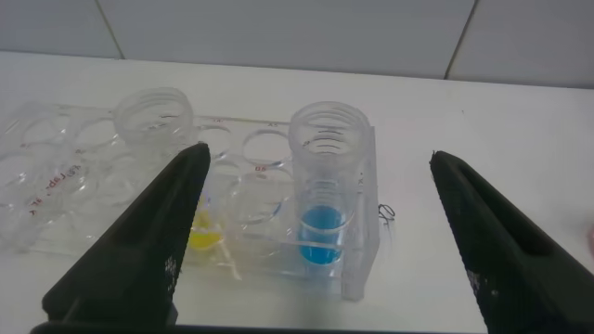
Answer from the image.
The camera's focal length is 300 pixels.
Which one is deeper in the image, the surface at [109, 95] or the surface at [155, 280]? the surface at [109, 95]
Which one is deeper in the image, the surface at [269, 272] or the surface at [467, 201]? the surface at [269, 272]
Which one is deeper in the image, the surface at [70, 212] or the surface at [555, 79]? the surface at [555, 79]
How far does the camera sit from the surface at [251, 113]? 31.1 cm
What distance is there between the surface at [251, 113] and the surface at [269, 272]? 17.1 cm
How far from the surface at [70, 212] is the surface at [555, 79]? 48.4 cm
